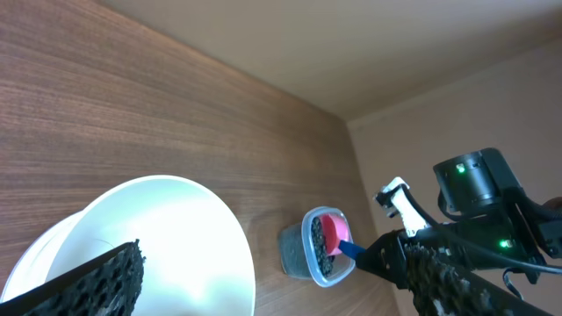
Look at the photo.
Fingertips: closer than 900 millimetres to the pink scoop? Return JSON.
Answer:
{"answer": true}
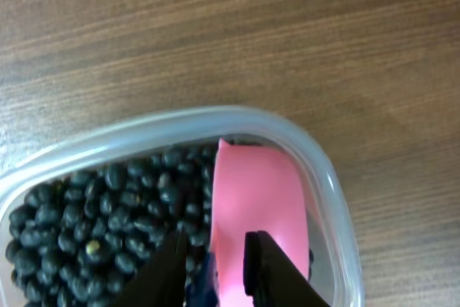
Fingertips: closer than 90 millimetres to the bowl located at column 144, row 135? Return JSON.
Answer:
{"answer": true}
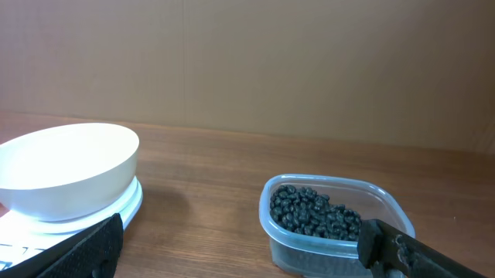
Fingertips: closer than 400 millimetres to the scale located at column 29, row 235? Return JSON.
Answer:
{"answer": true}
